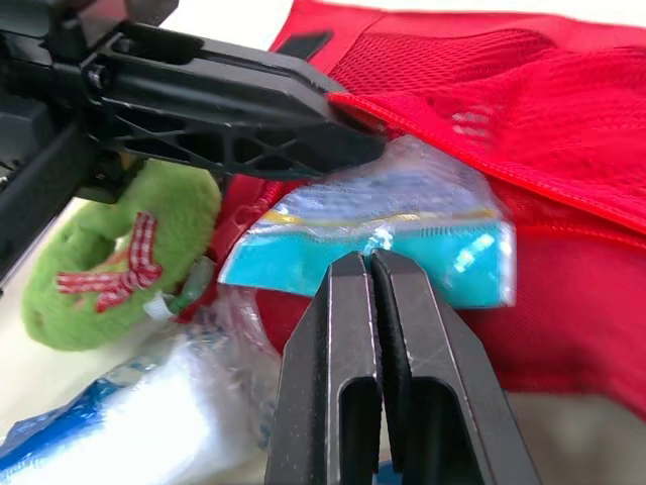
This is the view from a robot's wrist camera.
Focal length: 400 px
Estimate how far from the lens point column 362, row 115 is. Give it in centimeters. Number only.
11.3

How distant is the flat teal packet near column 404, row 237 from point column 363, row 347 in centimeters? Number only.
4.5

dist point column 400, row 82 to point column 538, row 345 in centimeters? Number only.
10.2

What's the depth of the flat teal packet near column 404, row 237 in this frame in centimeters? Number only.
10.0

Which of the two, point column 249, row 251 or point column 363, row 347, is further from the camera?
point column 249, row 251

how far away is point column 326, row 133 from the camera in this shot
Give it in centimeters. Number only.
10.6

